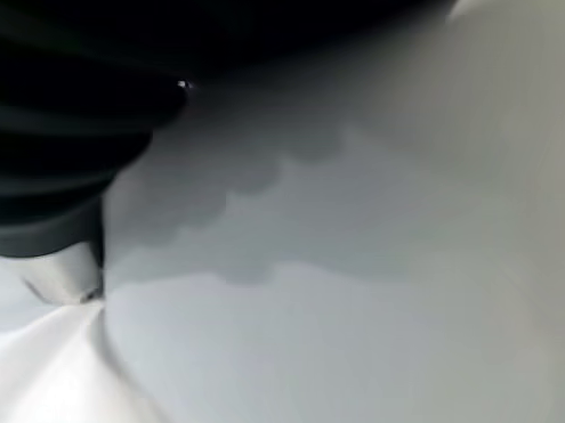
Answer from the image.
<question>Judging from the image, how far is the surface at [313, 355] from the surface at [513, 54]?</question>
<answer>4.4 inches</answer>
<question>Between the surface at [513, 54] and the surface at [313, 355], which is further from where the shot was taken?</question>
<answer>The surface at [513, 54]</answer>
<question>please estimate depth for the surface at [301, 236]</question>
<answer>4.2 inches</answer>
